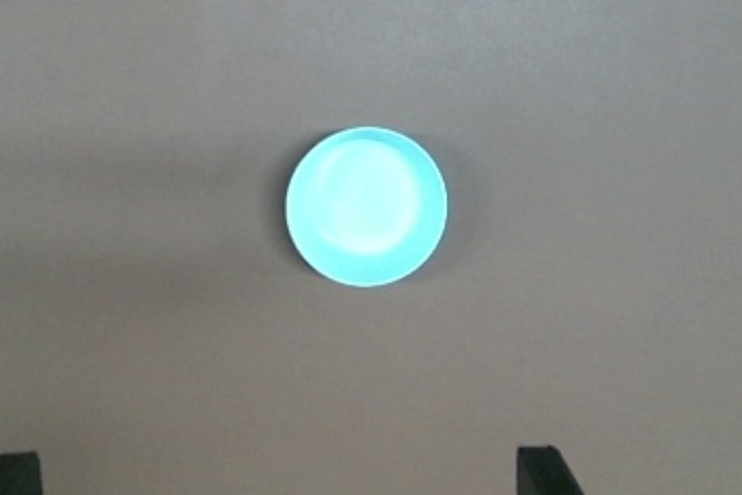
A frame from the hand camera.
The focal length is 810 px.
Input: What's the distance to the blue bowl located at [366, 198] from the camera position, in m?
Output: Around 0.624m
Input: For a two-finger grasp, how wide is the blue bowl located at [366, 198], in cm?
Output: Around 12.1cm
